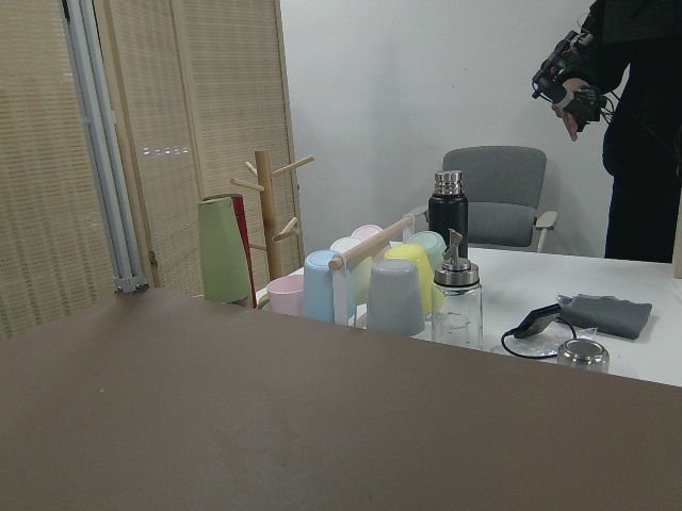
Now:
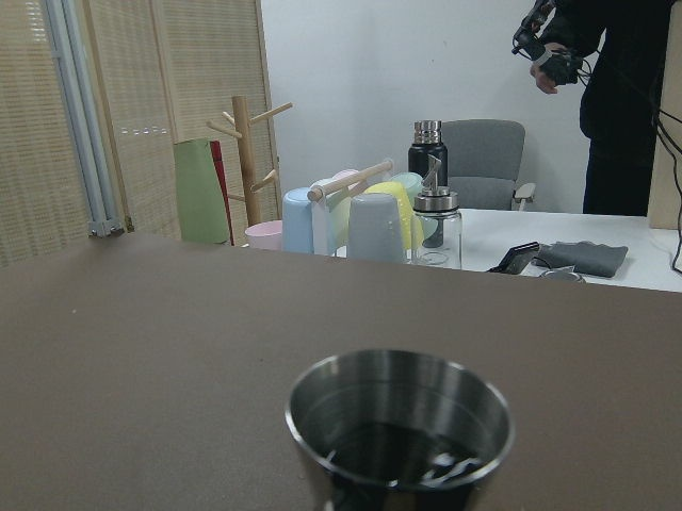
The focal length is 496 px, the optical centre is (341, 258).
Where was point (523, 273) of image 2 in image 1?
[544, 331]
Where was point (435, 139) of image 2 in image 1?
[455, 191]
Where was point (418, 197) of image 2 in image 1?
[438, 270]
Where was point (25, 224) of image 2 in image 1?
[52, 261]
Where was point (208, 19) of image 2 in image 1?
[231, 53]
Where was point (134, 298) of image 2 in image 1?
[159, 375]
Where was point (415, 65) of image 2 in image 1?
[435, 91]
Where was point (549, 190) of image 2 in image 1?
[571, 216]
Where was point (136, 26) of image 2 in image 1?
[162, 64]
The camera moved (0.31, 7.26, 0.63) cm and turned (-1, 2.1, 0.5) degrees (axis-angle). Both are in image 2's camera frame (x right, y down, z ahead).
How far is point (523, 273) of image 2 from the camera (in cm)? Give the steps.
Match in image 1: (544, 331)
Lens distortion: small
With the camera's turn undone = (544, 331) rotated by (1, -2.1, -0.5) degrees = (523, 320)
Parallax in y = 320 - 273 = 47 px
Pixels from centre = 320 - 258 = 62 px
Depth = (focal length * move down - pixels from centre * move ahead) / parallax = (496 * 7.26 - 62 * 0.63) / 47 = (3600.96 - 39.06) / 47 = 3561.9 / 47 = 75.8 cm
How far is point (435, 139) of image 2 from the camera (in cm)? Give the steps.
Match in image 1: (455, 191)
Lens distortion: small
With the camera's turn undone = (455, 191) rotated by (1, -2.1, -0.5) degrees = (436, 182)
Parallax in y = 182 - 139 = 43 px
Pixels from centre = 182 - 258 = -76 px
Depth = (focal length * move down - pixels from centre * move ahead) / parallax = (496 * 7.26 - (-76) * 0.63) / 43 = (3600.96 - (-47.88)) / 43 = 3648.84 / 43 = 84.9 cm
